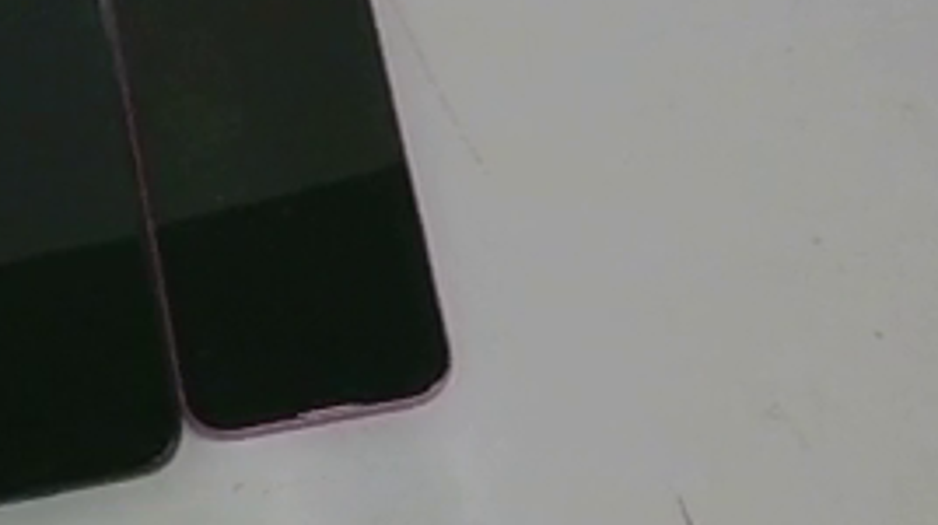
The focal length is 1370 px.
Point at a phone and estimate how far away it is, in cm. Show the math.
Position in the image: (295, 253)
Edge pixels: (149, 188), (400, 141)
Span in the image = √((400 − 149)² + (188 − 141)²) = 255 px
True span ≈ 7.0 cm
Distance = focal length × true span / span in the image = 1370 × 7.0 / 255 = 37.6 cm
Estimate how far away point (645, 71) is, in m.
0.404
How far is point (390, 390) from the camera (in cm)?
36.4
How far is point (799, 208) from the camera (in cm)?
39.8
